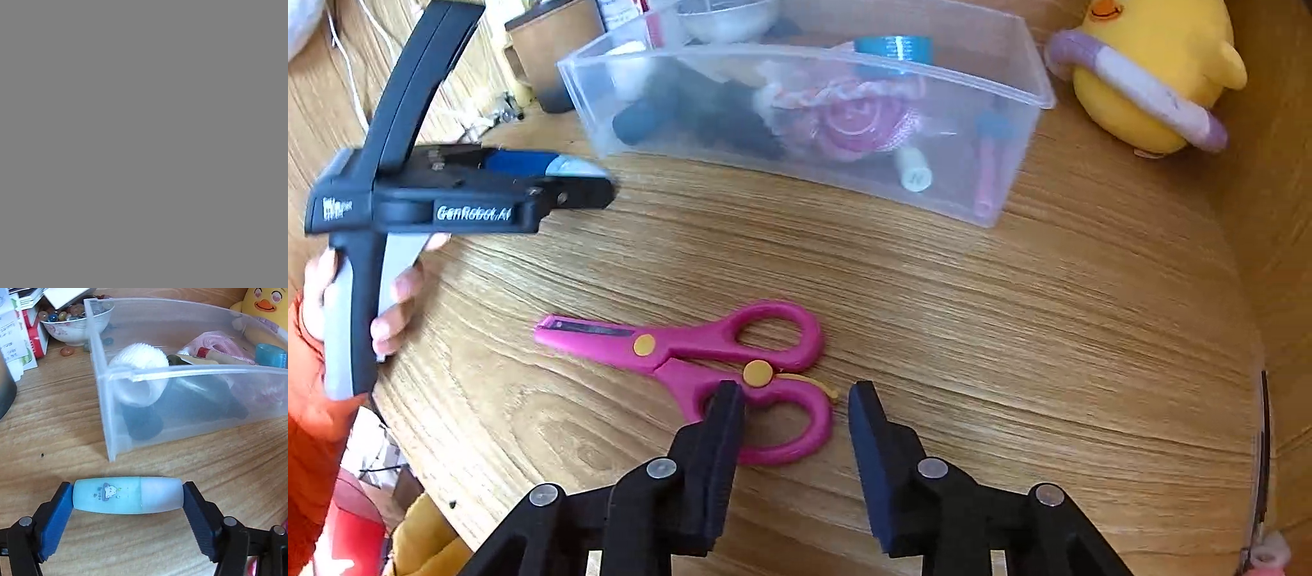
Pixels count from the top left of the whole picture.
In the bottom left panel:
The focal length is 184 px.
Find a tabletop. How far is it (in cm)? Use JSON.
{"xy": [15, 454], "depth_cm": 13.8}
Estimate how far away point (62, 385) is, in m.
0.187
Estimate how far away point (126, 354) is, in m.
0.098
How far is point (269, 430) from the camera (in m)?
0.158
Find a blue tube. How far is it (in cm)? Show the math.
Pixel: (127, 496)
Edge pixels: (128, 476), (128, 514)
Size in pixels = 514 - 476 = 38 px
Real size ≈ 2.4 cm
Depth = focal length * real size / size in pixels = 184 * 2.4 / 38 = 11.6 cm
